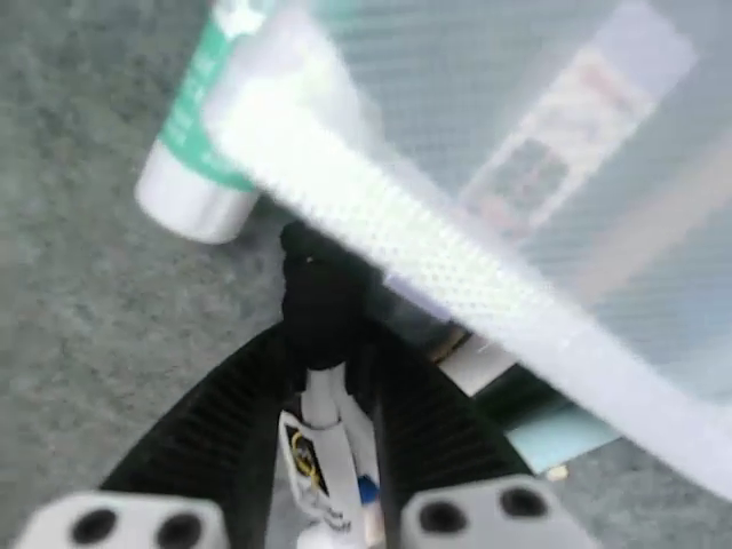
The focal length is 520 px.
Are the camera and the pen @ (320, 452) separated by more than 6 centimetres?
yes
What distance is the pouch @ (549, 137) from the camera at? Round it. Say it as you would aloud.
ten centimetres
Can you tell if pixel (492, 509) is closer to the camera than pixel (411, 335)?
yes
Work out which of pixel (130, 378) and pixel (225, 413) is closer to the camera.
pixel (225, 413)
